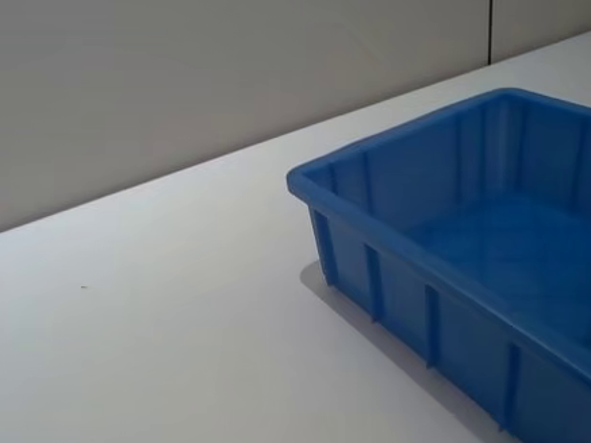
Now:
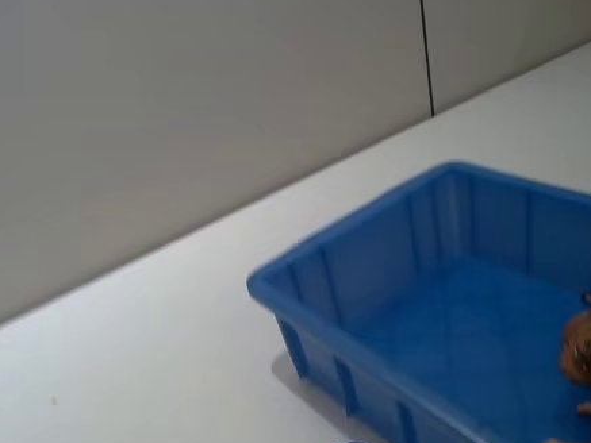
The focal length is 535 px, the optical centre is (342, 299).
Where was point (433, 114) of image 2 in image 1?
[490, 62]
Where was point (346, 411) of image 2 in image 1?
[372, 317]
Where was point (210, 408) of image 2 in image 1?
[236, 305]
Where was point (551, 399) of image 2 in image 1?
[582, 323]
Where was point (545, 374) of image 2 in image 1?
[579, 301]
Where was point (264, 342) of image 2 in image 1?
[294, 253]
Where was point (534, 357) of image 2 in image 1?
[570, 285]
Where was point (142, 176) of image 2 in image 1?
[190, 88]
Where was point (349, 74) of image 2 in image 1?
[408, 9]
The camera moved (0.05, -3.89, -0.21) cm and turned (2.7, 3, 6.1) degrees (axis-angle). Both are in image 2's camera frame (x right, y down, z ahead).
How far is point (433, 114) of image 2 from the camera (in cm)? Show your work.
Match in image 1: (490, 62)
Lens distortion: small
Without the rotation = (490, 62) rotated by (-2.7, -3, -6.1) degrees = (434, 82)
Shift in y = 82 − 114 = -32 px
Pixels from centre = 82 − 299 = -217 px
Depth = (focal length × move down − pixels from centre × move ahead) ÷ shift = (535 × (-3.89) − (-217) × (-0.21)) ÷ (-32) = (-2081.15 − 45.57) ÷ (-32) = -2126.72 ÷ (-32) = 66.5 cm
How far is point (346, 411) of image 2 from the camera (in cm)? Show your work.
Match in image 1: (372, 317)
Lens distortion: small
Without the rotation = (372, 317) rotated by (-2.7, -3, -6.1) degrees = (347, 340)
Shift in y = 340 − 411 = -71 px
Pixels from centre = 340 − 299 = 41 px
Depth = (focal length × move down − pixels from centre × move ahead) ÷ shift = (535 × (-3.89) − 41 × (-0.21)) ÷ (-71) = (-2081.15 − (-8.61)) ÷ (-71) = -2072.54 ÷ (-71) = 29.2 cm
